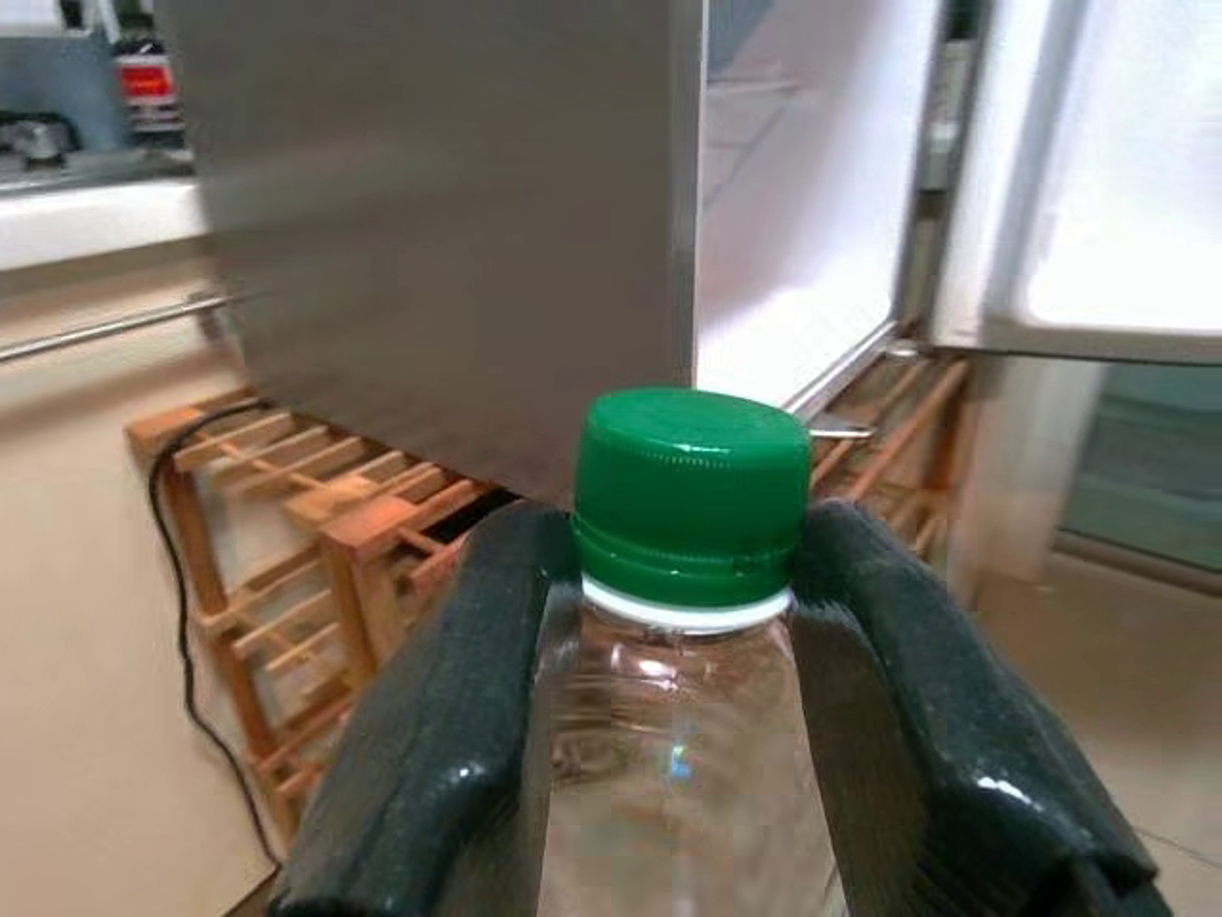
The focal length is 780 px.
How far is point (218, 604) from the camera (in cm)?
63.8
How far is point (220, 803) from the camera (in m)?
0.719
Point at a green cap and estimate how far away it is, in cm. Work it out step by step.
Position in the image: (690, 476)
Edges: (577, 482), (800, 514)
Size in the image = sqrt((800 - 577)^2 + (514 - 482)^2) = 225 px
Actual size ≈ 2.5 cm
Distance from the camera = focal length * actual size / size in the image = 780 * 2.5 / 225 = 8.7 cm
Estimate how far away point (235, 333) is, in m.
0.612
